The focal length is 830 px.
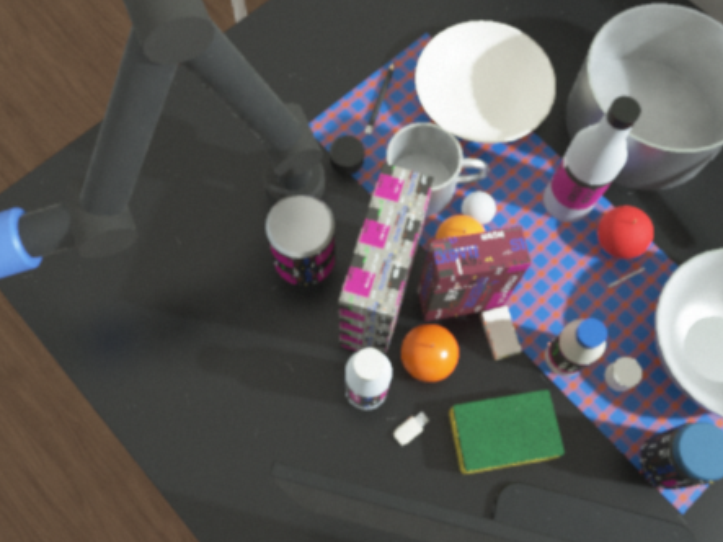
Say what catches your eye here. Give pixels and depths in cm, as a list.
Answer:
- bowl (485, 82): 107.5 cm
- can (302, 239): 89.1 cm
- bottle (368, 379): 82.3 cm
- box (472, 271): 82.4 cm

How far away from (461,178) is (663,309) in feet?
0.915

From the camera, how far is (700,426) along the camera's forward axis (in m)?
0.836

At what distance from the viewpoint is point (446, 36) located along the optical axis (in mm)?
1062

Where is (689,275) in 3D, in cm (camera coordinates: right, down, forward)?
(37.8, 0.4, 95.4)

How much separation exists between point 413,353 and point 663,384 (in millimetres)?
296

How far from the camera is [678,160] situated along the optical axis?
37.43 inches

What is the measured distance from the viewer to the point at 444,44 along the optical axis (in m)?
1.067

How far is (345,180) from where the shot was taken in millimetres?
1034

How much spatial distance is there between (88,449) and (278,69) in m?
1.086

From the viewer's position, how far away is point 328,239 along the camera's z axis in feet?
2.934

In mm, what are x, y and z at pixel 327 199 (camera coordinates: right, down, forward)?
(-42, -89, 1025)

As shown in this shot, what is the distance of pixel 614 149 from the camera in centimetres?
85.8

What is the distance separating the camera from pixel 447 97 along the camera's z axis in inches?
42.00
